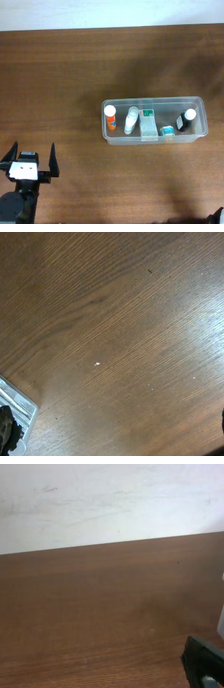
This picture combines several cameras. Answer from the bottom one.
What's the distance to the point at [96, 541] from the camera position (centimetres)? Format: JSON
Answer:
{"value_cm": 63}
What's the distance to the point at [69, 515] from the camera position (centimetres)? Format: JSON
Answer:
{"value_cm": 58}
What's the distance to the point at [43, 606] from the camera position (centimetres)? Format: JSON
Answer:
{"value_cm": 38}
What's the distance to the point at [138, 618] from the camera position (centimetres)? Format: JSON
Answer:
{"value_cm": 35}
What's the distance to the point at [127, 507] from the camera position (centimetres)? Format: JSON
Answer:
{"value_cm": 60}
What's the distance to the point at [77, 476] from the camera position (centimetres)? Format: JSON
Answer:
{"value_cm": 53}
